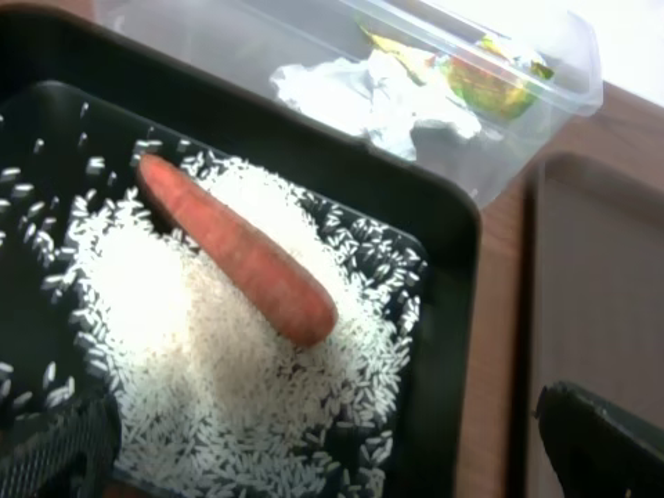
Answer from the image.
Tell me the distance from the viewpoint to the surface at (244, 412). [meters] 0.178 m.
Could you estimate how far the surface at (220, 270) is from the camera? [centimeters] 21.2 cm.
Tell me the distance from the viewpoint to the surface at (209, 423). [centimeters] 17.3 cm.
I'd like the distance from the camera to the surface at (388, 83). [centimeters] 27.0 cm.
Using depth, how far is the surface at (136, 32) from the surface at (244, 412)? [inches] 10.2 in.
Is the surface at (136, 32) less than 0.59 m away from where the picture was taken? Yes.
